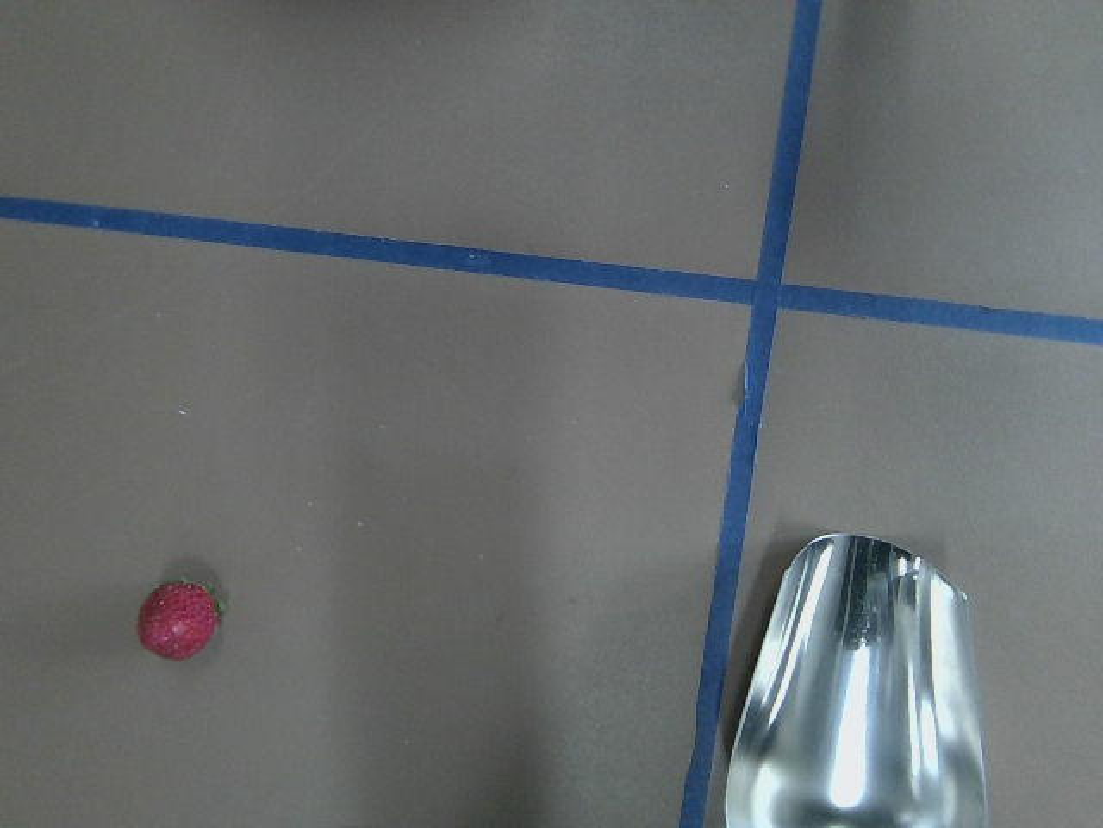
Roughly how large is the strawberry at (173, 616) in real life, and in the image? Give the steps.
Real size ≈ 3.0 cm
Opposite edges: (144, 602), (210, 635)
Size in pixels = √((210 − 144)² + (635 − 602)²) = 74 px
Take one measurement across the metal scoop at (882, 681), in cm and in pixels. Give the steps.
Real size ≈ 8.9 cm
Opposite edges: (752, 681), (976, 681)
Size in pixels = 976 − 752 = 224 px
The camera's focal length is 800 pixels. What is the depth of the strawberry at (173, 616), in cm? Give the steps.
Depth = focal length × real size / size in pixels = 800 × 3.0 / 74 = 32.4 cm
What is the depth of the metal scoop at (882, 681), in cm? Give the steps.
Depth = focal length × real size / size in pixels = 800 × 8.9 / 224 = 31.8 cm
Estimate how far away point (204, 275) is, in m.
0.34
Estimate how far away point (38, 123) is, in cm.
34.0
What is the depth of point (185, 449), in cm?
34.6
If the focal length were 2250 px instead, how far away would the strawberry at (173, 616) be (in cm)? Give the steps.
Depth = focal length × real size / size in pixels = 2250 × 3.0 / 74 = 91.2 cm
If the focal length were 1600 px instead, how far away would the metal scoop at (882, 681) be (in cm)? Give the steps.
Depth = focal length × real size / size in pixels = 1600 × 8.9 / 224 = 63.6 cm
